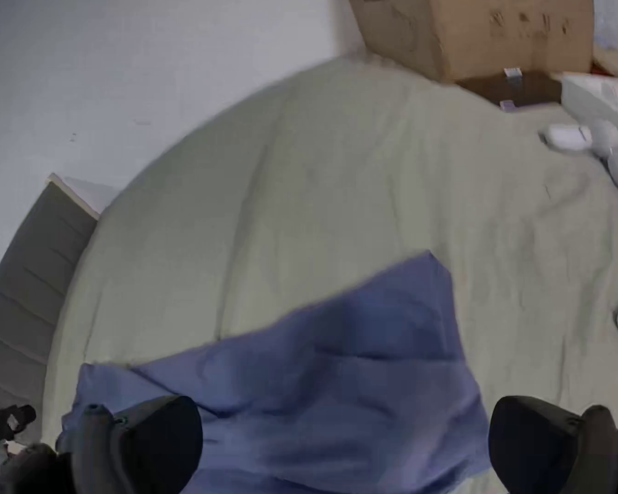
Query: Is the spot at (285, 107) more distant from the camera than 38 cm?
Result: yes
